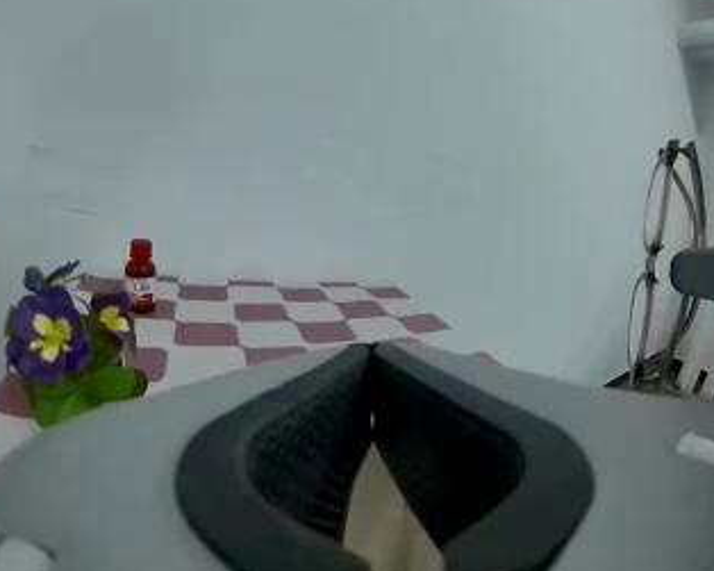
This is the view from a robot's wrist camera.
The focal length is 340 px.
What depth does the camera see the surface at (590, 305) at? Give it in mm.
1256 millimetres

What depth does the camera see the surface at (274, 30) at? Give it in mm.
503 millimetres

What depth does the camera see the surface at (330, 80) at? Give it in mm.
579 millimetres

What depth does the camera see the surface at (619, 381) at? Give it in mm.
1659 millimetres

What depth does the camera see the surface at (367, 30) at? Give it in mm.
561 millimetres

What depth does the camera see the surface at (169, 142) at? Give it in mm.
521 millimetres

